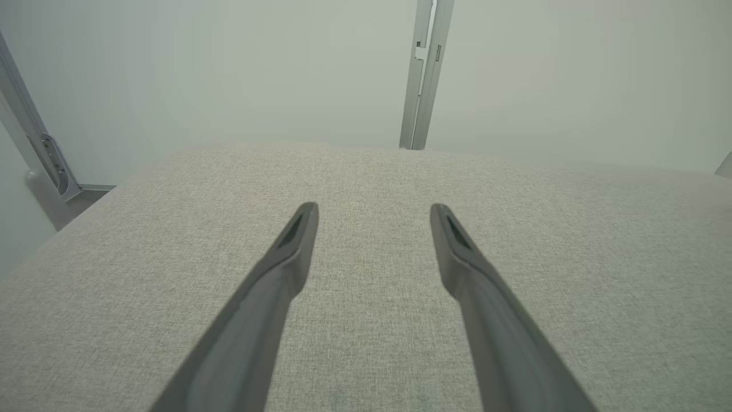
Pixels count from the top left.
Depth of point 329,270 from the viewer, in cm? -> 23.0 cm
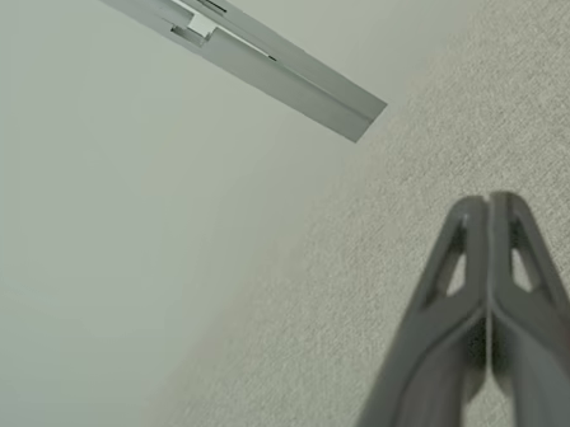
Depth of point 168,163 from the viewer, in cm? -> 87.2 cm
